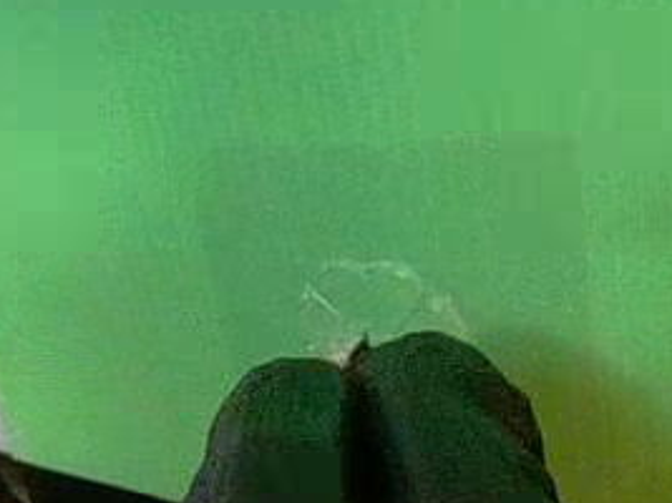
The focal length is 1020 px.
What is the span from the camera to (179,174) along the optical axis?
0.141 m

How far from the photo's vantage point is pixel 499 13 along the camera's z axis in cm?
10.6

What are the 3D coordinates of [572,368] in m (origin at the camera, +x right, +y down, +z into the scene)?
(0.026, 0.013, 0.116)

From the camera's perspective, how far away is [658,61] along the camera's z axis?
9.9 centimetres

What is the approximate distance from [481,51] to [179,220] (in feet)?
0.179

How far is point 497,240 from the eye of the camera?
0.381ft

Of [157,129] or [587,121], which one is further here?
[157,129]

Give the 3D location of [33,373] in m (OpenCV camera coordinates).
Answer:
(-0.058, 0.023, 0.190)

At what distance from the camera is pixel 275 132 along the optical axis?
12.8 centimetres

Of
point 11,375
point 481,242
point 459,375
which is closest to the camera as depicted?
point 459,375

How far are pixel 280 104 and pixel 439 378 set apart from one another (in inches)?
1.82

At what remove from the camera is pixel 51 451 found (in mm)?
198

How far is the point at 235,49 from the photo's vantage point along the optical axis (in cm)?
12.7

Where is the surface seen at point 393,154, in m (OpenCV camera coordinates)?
(0.007, -0.011, 0.120)

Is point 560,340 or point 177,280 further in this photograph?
point 177,280

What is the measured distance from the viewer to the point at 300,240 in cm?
13.3

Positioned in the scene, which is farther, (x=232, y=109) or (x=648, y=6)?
(x=232, y=109)

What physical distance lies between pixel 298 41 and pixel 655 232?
0.151 feet

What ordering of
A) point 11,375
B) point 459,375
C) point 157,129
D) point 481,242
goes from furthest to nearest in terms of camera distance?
point 11,375, point 157,129, point 481,242, point 459,375

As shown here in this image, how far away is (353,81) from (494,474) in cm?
5.6

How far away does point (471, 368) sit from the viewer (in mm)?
100

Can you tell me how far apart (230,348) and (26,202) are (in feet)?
0.154
